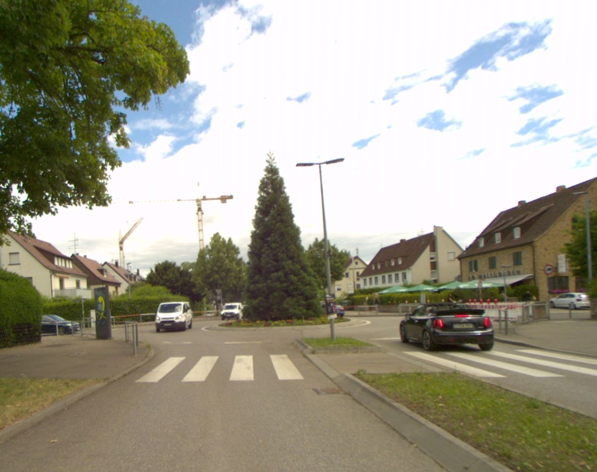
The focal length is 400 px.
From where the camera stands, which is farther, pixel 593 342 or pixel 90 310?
pixel 90 310

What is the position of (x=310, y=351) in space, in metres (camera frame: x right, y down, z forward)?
(0.29, 3.44, 11.90)

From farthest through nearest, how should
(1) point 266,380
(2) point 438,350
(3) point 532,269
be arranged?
(3) point 532,269 → (2) point 438,350 → (1) point 266,380

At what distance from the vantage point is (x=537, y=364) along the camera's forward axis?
1057cm

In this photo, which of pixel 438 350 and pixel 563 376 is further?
pixel 438 350

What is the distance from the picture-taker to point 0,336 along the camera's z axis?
12394 millimetres

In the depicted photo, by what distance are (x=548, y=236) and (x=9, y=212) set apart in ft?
153

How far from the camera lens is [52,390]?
6653 mm

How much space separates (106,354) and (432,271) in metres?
61.3

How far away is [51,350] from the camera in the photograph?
519 inches

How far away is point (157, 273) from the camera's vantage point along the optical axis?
52065mm

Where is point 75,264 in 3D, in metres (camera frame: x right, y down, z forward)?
(-29.59, 3.26, 48.29)

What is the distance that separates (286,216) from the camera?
29098 millimetres

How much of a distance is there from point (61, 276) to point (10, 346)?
31.6 metres

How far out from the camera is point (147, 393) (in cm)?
701

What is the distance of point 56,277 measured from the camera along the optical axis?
38953 millimetres

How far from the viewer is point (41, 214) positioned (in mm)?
8590

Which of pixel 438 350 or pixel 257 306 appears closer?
pixel 438 350

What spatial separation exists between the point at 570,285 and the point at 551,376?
41.1 metres

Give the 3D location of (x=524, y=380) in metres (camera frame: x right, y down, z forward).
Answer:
(4.24, 2.86, 8.54)

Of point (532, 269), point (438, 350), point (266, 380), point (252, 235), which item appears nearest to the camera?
point (266, 380)

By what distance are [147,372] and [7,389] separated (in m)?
3.44

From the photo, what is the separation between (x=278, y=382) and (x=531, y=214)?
51.1 meters
